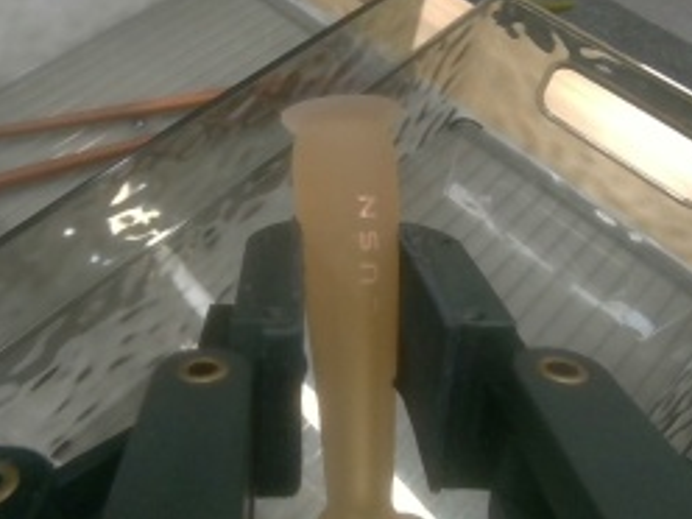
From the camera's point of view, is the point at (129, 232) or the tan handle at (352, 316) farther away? point at (129, 232)
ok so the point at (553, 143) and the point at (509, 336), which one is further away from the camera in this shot point at (553, 143)
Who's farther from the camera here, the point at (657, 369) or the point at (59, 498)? point at (657, 369)
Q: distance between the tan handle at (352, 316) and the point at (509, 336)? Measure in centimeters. 2.3
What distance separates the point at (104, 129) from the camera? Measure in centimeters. 29.7
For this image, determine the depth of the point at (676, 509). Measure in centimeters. 5.3
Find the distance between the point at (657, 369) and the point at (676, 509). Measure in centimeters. 23.3
